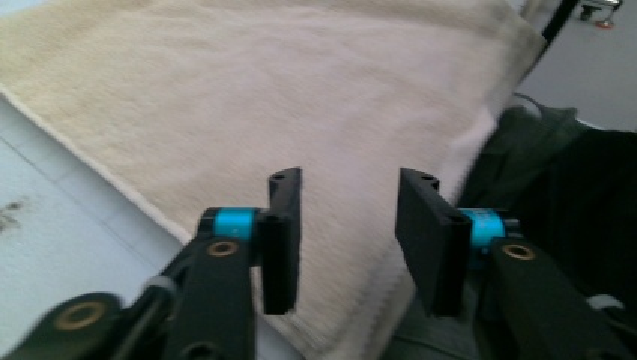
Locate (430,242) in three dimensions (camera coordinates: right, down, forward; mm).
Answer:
(28, 16, 81)

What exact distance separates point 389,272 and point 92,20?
329mm

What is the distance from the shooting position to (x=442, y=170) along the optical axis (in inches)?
7.70

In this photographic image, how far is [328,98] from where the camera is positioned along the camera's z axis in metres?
0.229

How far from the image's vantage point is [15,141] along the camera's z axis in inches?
8.10

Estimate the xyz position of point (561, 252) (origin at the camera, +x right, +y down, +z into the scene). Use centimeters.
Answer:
(16.3, 4.9, 21.6)

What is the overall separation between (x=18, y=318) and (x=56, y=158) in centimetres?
10.0

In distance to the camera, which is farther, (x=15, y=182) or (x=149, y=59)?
(x=149, y=59)

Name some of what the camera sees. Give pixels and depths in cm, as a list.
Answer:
- towel [301,96]: 23.0 cm

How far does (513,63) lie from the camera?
28.3cm

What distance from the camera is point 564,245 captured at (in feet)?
0.716

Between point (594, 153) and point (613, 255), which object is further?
point (594, 153)

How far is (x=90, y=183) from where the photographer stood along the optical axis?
185 mm

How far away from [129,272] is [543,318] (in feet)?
0.521

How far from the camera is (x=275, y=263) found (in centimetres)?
7.8

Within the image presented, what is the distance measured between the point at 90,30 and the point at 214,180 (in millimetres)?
214

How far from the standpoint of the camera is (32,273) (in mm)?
149

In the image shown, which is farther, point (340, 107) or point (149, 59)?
point (149, 59)
